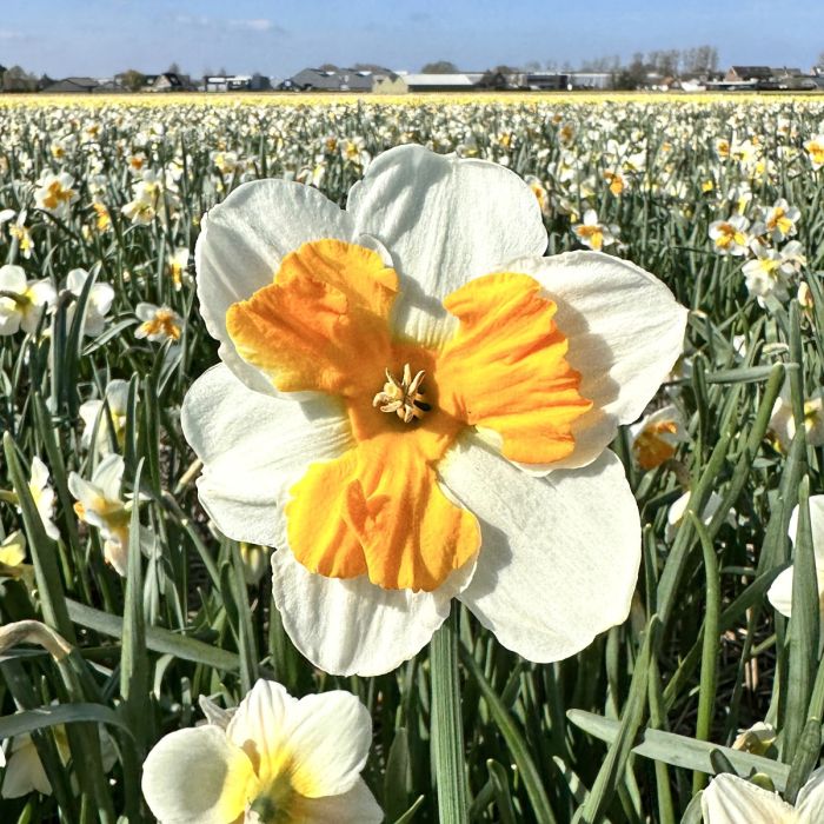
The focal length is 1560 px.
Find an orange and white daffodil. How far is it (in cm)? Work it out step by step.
Pixel: (423, 409)
Opposite edges: (305, 187), (545, 658)
Apparent size = sqrt((545 - 305)**2 + (658 - 187)**2) = 529 px
Physical size ~ 9.5 cm
Depth = focal length * physical size / apparent size = 1560 * 9.5 / 529 = 28.0 cm
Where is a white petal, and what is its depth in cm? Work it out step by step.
Pixel: (546, 549)
Opposite edges: (471, 436), (589, 643)
Apparent size = sqrt((589 - 471)**2 + (643 - 436)**2) = 238 px
Physical size ~ 4.3 cm
Depth = focal length * physical size / apparent size = 1560 * 4.3 / 238 = 28.2 cm
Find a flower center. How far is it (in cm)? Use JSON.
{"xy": [403, 396], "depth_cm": 27.8}
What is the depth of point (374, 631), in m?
0.280
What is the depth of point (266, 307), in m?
0.274
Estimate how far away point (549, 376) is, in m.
0.266
